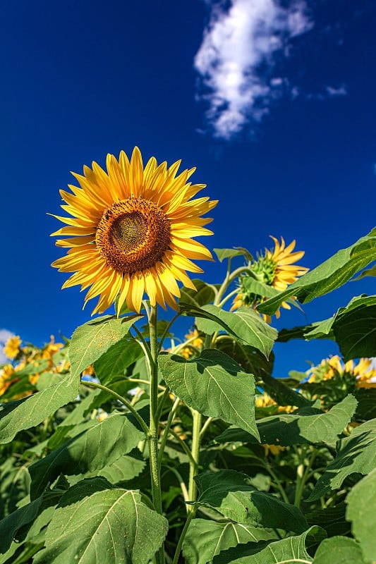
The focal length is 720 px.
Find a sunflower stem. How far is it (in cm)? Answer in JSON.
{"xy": [194, 457], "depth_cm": 98.9}
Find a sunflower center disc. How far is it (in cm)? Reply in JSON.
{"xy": [132, 235], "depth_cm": 88.7}
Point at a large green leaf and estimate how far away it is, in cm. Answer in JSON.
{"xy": [298, 426], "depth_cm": 86.9}
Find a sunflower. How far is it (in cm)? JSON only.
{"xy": [132, 232], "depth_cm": 88.4}
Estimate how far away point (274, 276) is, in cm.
123.2
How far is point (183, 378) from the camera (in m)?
0.76
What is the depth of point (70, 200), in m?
0.88
